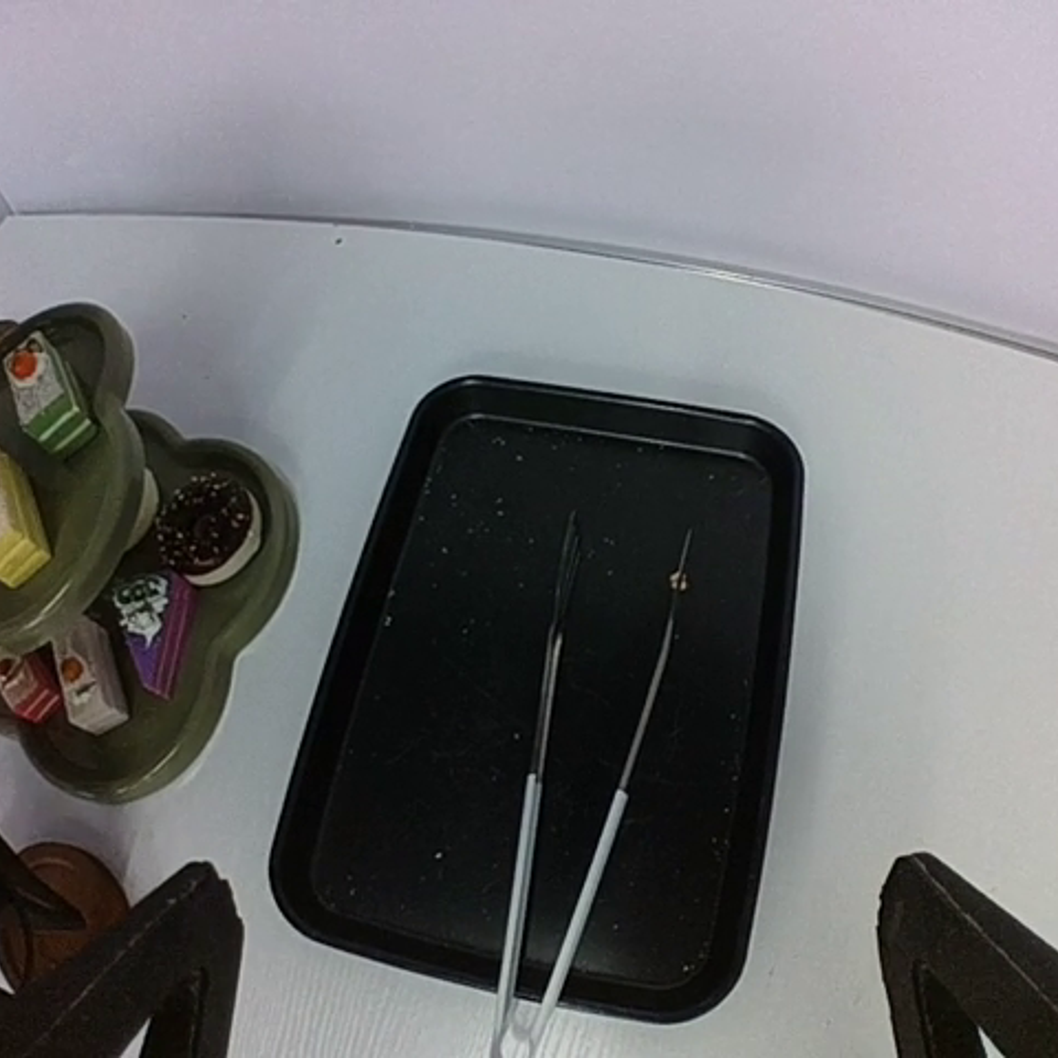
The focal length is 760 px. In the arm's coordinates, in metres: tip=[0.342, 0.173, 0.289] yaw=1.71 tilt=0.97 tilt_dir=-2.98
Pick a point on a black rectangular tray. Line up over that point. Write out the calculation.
Black rectangular tray: pixel (400, 816)
Going straight down, the gripper lands at: (586, 914)
Gap right in the picture ≈ -0.097 m
Gap up in the picture ≈ 0.051 m
Picture right, in the arm's axes = (cos(yaw), sin(yaw)) = (cos(1.71), sin(1.71)) = (-0.139, 0.990)
Picture up, in the arm's axes = (-sin(yaw), cos(yaw)) = (-0.990, -0.139)
Move = gap right × picture right + gap up × picture up = -0.097 × (-0.139, 0.990) + 0.051 × (-0.990, -0.139) = (-0.037, -0.103) m
Goal = tip + move = (0.342, 0.173) + (-0.037, -0.103) = (0.305, 0.070) m
Length of the move = √((-0.037)² + (-0.103)²) = 0.109 m
Lined up before the move (within 0.02 m)? 0.109 ≥ 0.02, so no
